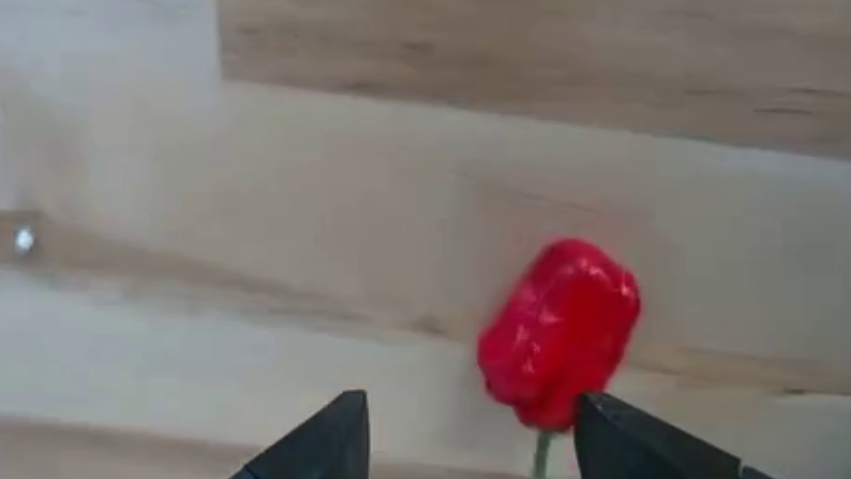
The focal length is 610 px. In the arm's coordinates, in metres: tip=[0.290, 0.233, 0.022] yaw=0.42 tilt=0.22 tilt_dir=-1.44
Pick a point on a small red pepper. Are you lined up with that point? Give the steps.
Small red pepper: at (555, 336)
Going straight down, the gripper lands at: (485, 347)
Error right in the image ≈ 0.013 m
Error up in the image ≈ 0.005 m
Image right, in the arm's axes = (cos(yaw), sin(yaw)) = (cos(0.42), sin(0.42)) = (0.913, 0.408)
Image up, in the arm's axes = (-sin(yaw), cos(yaw)) = (-0.408, 0.913)
Move = error right × image right + error up × image up = 0.013 × (0.913, 0.408) + 0.005 × (-0.408, 0.913) = (0.010, 0.010) m
Target = tip + move = (0.290, 0.233) + (0.010, 0.010) = (0.300, 0.243) m
Distance to move = √(0.010² + 0.010²) = 0.014 m
Lined up (within 0.02 m)? 0.014 < 0.02, so yes
